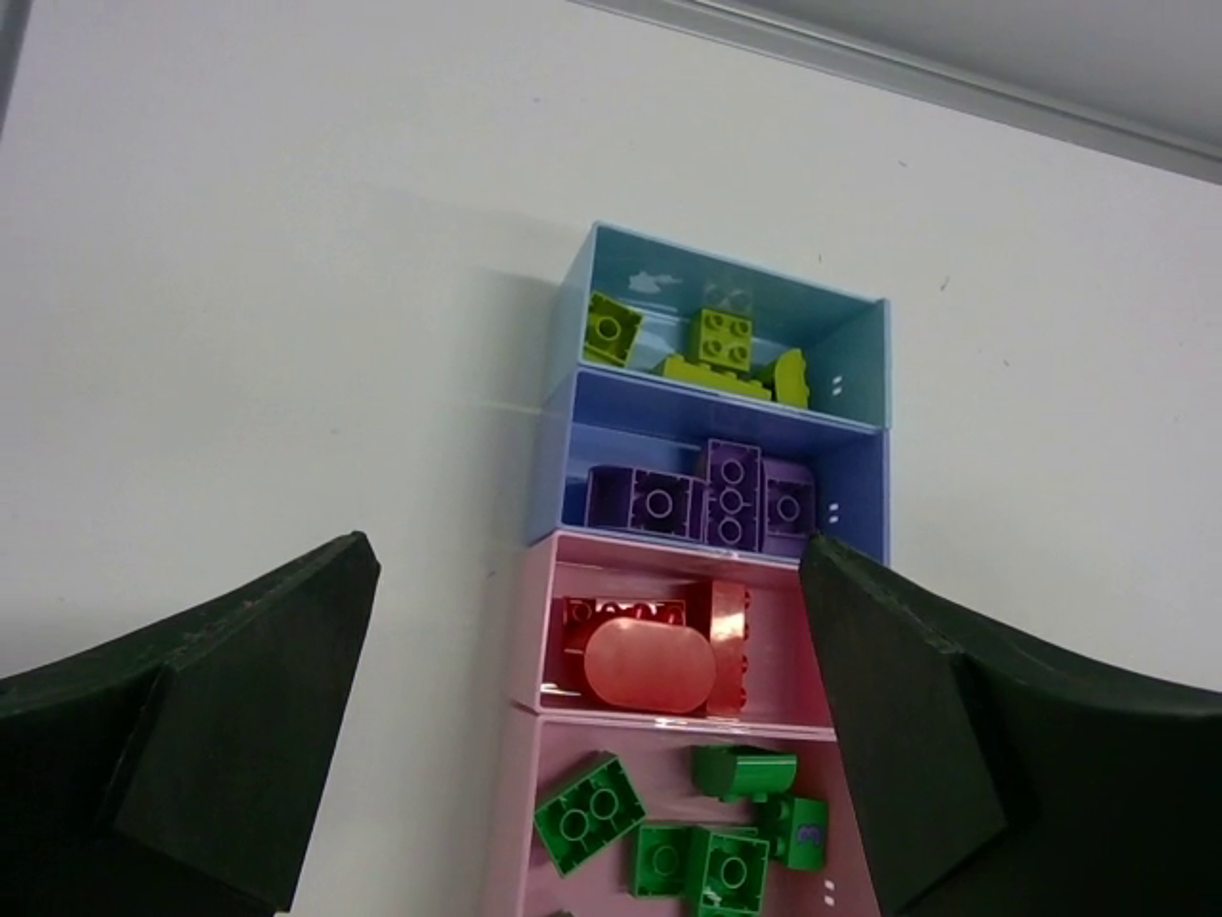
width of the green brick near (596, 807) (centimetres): 4.7
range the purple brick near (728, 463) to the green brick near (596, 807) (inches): 7.2
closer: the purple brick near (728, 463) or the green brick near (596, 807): green brick
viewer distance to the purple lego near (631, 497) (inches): 14.0
